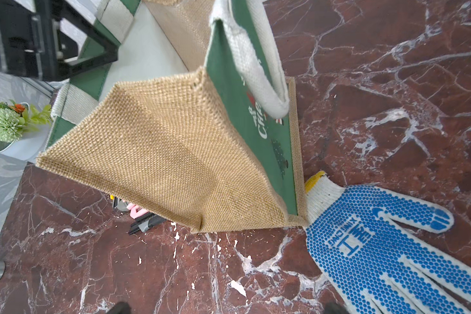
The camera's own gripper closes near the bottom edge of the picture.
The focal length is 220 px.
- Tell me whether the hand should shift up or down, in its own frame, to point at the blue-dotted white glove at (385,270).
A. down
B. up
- A
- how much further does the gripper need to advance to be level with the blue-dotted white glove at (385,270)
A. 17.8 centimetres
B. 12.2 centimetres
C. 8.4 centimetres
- B
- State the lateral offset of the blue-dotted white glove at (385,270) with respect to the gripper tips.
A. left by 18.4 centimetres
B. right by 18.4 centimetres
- B
